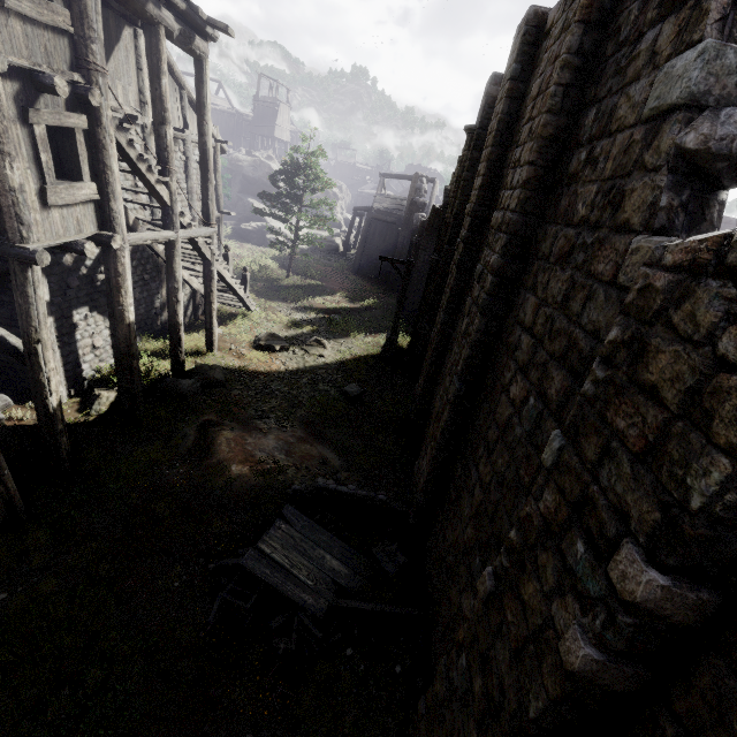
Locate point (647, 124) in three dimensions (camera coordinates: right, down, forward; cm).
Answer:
(258, -225, 340)

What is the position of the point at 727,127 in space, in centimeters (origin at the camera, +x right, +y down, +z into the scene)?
(267, -179, 274)

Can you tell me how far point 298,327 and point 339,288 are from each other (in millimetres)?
8553

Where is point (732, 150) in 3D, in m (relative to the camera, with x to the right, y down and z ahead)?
(2.71, -1.62, 2.74)

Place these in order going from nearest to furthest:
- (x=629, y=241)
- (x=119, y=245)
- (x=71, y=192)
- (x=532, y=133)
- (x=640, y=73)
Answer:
(x=629, y=241) → (x=640, y=73) → (x=532, y=133) → (x=71, y=192) → (x=119, y=245)

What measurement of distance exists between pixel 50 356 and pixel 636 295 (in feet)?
31.7

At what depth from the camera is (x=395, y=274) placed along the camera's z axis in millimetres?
28828

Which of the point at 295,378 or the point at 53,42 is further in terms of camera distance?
the point at 295,378

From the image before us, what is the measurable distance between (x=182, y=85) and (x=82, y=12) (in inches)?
289

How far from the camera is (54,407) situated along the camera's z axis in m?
7.82

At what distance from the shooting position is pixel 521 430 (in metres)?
4.66

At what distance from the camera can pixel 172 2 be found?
878 cm

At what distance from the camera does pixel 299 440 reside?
38.1 ft

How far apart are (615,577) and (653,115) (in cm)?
383

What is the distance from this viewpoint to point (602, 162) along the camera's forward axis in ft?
13.4

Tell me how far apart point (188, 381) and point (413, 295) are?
1411 cm

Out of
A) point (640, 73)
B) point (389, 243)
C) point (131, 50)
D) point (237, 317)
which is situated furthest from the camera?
point (389, 243)

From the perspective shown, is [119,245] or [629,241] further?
[119,245]

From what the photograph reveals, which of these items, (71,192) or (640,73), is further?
(71,192)

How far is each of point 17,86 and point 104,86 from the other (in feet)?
5.85

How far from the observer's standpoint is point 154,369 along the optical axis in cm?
1226

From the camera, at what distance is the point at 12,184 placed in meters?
6.22

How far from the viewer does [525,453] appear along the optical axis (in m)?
4.39
